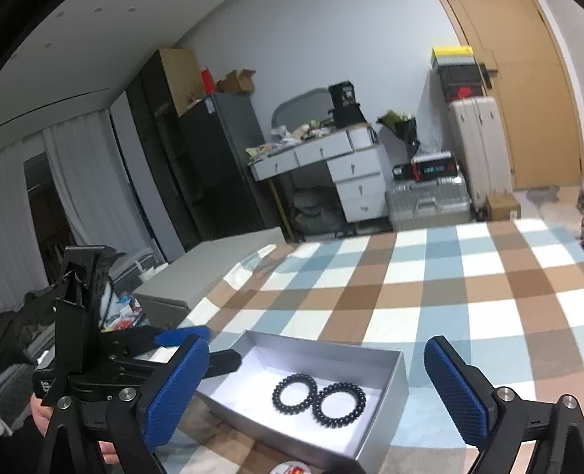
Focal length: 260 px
Pixel (370,103) and the silver box at (379,430) differ in depth, and the closer of them is the silver box at (379,430).
The estimated depth of pixel (198,238) from the camera is 9.0 feet.
Looking at pixel (411,439) and pixel (127,136), the one further back is pixel (127,136).
